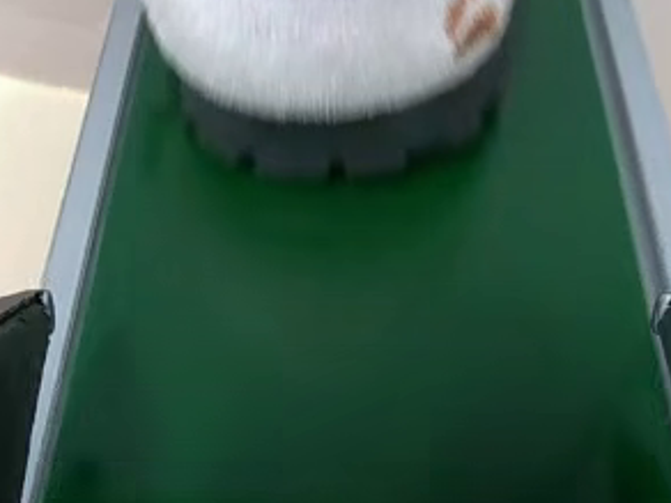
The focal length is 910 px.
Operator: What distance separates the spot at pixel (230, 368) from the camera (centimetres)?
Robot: 12.0 centimetres from the camera.
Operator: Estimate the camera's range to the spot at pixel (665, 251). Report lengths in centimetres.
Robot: It's about 17.3 centimetres away.
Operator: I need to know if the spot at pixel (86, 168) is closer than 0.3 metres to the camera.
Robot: yes
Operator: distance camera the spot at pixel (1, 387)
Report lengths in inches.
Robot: Around 3.3 inches.
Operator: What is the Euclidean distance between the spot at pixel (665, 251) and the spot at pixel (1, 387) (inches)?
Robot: Close to 5.1 inches.
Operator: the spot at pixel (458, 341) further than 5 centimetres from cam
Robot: yes
